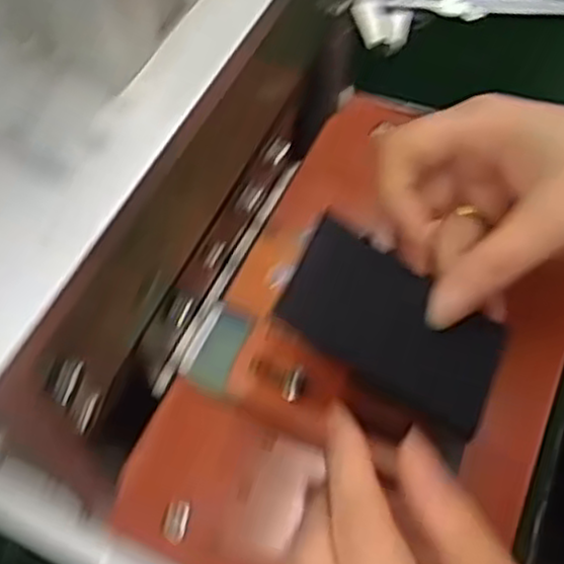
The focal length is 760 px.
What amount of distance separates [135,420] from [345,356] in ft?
0.281

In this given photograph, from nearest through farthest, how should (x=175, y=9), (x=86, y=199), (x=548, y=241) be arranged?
(x=86, y=199), (x=175, y=9), (x=548, y=241)

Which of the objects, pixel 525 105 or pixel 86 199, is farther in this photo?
pixel 525 105

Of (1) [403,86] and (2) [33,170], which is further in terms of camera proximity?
(1) [403,86]

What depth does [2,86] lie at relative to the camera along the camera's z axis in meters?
0.206

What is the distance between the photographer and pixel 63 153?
0.194m

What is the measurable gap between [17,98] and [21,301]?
6.2cm

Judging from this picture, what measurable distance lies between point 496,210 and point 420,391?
0.249 ft

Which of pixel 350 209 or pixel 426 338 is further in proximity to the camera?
pixel 350 209

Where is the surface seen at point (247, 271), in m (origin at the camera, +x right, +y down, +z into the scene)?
(-0.014, -0.005, 0.324)

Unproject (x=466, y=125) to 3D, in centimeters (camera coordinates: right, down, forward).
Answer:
(6.7, -5.7, 26.9)

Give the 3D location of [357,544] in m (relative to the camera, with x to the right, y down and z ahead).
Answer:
(0.021, 0.072, 0.221)

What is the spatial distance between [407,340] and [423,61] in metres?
0.337

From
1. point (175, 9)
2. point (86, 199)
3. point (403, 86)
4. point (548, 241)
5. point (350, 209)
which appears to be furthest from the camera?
point (403, 86)

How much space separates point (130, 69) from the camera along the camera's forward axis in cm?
20.6

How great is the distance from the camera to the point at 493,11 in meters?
0.561

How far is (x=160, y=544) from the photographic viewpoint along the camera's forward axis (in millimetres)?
282

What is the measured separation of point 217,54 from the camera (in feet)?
0.688

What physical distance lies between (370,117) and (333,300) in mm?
128

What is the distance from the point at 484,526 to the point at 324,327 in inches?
3.37

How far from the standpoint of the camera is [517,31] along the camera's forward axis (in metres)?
0.563

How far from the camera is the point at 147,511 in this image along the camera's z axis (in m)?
0.285

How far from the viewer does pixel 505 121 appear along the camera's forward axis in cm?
27.0
